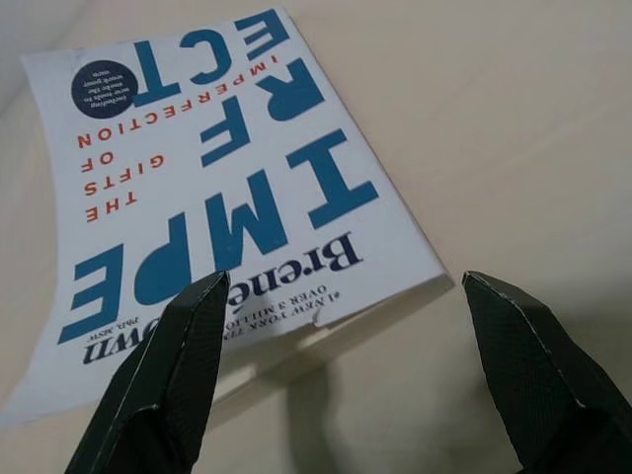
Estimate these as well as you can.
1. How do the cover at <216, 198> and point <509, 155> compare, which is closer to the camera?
point <509, 155>
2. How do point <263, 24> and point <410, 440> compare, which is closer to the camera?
point <410, 440>
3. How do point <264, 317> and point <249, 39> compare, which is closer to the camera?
point <264, 317>
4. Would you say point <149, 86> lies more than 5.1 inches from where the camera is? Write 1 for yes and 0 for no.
1
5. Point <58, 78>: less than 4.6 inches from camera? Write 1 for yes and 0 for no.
0
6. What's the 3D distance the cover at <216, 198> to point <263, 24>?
4.1 inches
